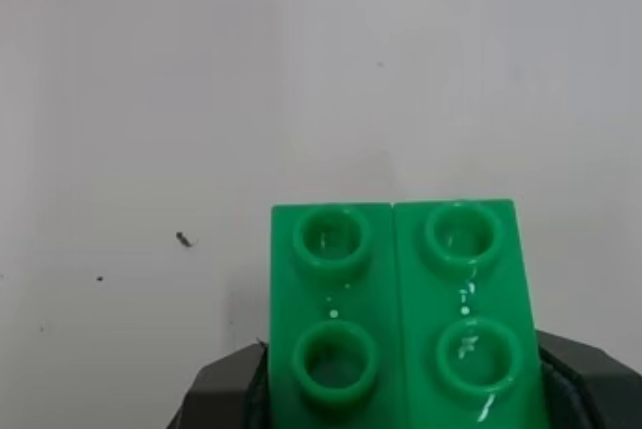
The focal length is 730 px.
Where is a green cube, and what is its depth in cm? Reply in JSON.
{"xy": [472, 363], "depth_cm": 8.6}
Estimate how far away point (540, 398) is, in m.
0.08
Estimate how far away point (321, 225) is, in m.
0.09
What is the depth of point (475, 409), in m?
0.08
